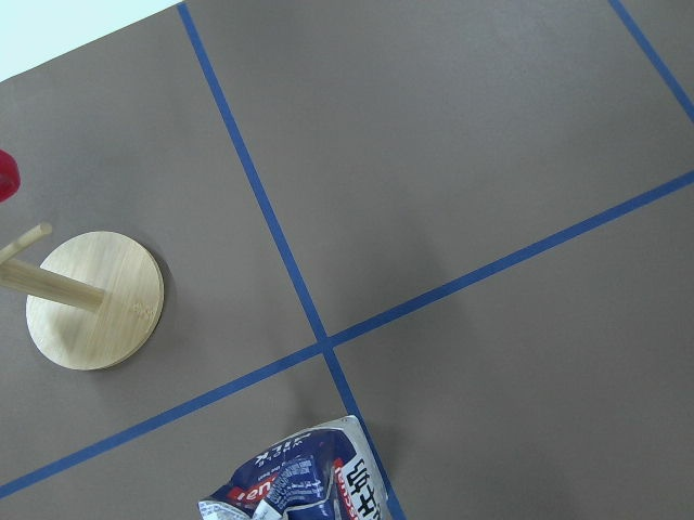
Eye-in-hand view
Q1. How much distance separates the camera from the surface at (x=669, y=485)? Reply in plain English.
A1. The surface at (x=669, y=485) is at a depth of 15.6 inches.

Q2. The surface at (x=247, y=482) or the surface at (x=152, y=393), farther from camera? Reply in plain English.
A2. Of the surface at (x=247, y=482) and the surface at (x=152, y=393), the more distant from the viewpoint is the surface at (x=152, y=393).

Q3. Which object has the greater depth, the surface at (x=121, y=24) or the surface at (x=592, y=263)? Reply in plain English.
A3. Of the surface at (x=121, y=24) and the surface at (x=592, y=263), the more remote from the camera is the surface at (x=121, y=24).

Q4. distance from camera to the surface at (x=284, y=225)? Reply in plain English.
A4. The camera's distance to the surface at (x=284, y=225) comes out to 18.6 inches.

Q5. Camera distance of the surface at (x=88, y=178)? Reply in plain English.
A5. The range from the camera to the surface at (x=88, y=178) is 19.8 inches.

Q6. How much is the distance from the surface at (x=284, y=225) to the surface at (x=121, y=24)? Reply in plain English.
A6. The surface at (x=284, y=225) and the surface at (x=121, y=24) are 11.7 inches apart.

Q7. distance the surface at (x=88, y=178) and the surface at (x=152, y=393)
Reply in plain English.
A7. Straight-line distance, the surface at (x=88, y=178) to the surface at (x=152, y=393): 8.9 inches.

